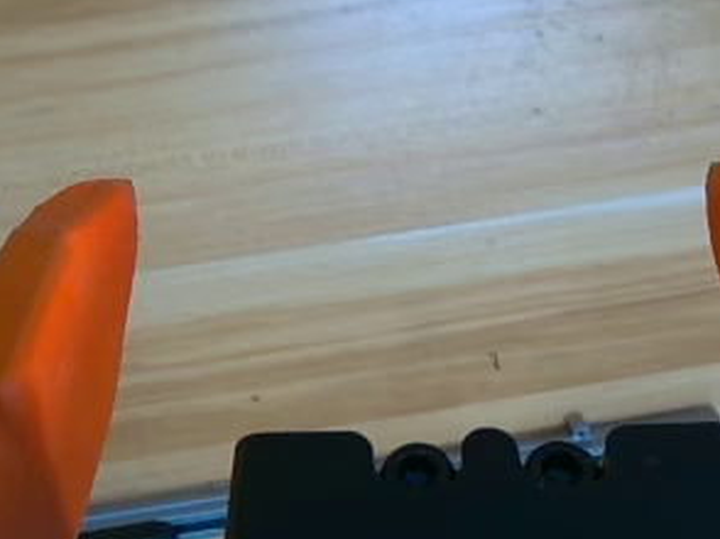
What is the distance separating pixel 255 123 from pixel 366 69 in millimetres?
46

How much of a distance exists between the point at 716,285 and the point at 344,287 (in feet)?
0.529

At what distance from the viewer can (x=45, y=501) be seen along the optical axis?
0.108 m

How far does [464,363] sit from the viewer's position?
16.68 inches

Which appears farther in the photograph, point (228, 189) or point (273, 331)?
point (273, 331)

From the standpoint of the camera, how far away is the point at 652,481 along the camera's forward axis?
81 mm

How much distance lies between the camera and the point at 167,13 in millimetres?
332

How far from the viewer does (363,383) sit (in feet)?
1.389

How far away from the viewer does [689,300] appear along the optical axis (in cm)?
41.9

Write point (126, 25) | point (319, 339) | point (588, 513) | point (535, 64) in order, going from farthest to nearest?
point (319, 339) > point (535, 64) > point (126, 25) > point (588, 513)

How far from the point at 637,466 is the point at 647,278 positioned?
34.4 centimetres

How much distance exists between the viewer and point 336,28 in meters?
0.341

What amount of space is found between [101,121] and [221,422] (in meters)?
0.146

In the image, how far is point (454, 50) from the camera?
0.350 metres

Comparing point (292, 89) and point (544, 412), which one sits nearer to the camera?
point (292, 89)

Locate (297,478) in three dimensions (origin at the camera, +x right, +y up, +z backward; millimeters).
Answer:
(-5, -17, -82)

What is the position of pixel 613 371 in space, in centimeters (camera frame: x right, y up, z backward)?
(11.2, -4.4, -43.5)

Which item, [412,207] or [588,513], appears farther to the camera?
[412,207]

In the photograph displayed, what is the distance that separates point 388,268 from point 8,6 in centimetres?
17.5

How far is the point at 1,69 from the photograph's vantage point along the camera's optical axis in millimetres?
336

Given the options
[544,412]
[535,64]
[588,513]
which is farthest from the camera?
[544,412]

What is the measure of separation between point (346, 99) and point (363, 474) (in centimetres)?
28.4

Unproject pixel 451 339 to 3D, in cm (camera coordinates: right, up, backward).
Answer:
(3.9, -2.9, -41.7)
